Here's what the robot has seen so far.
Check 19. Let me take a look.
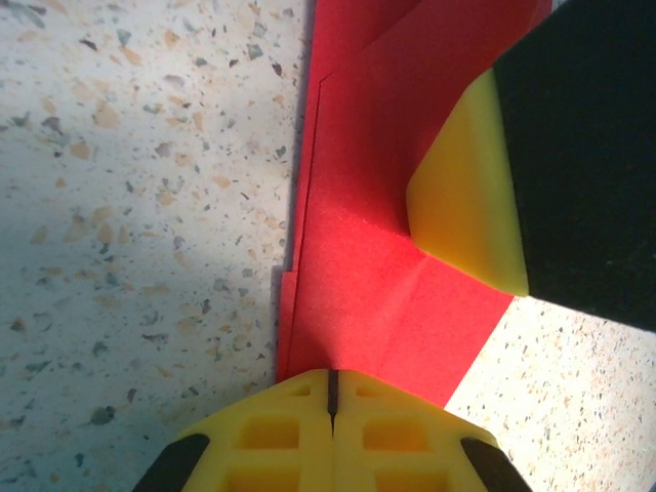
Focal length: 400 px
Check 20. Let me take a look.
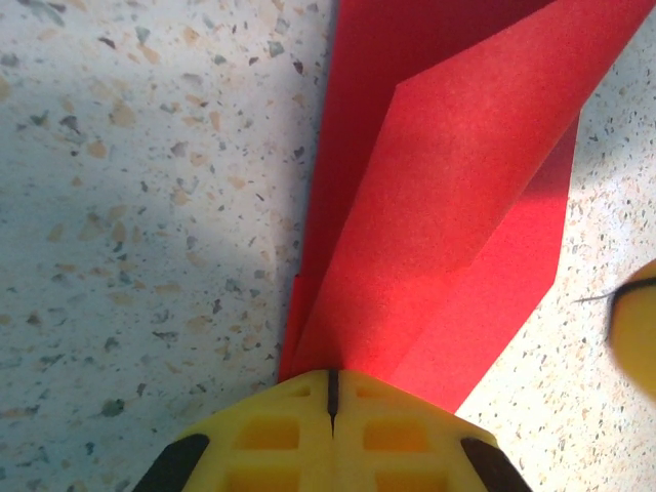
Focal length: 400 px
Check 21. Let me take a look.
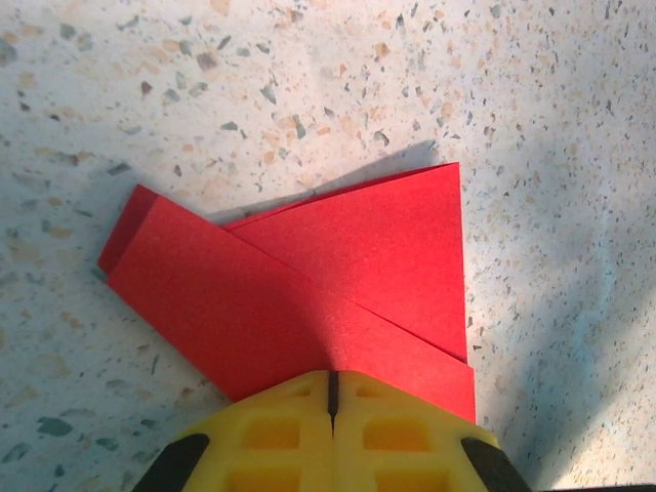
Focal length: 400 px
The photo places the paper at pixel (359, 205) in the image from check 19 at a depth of 3.6 in.
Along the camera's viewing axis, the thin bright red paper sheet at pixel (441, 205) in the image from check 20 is 3.1 in out.
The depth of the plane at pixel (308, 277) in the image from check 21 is 3.4 in.
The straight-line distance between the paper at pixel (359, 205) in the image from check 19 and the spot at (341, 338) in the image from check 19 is 1.2 in.
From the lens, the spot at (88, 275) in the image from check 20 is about 2.6 in away.
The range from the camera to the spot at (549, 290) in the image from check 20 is 5.4 in.
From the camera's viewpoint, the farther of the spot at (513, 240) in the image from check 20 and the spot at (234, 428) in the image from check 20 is the spot at (513, 240) in the image from check 20.
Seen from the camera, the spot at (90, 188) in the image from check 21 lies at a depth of 2.5 in.
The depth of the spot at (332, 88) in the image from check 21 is 3.3 in.
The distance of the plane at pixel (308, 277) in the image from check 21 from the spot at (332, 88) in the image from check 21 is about 1.6 in.
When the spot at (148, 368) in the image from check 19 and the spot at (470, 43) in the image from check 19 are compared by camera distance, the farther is the spot at (470, 43) in the image from check 19.
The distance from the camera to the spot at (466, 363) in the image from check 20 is 4.7 in.
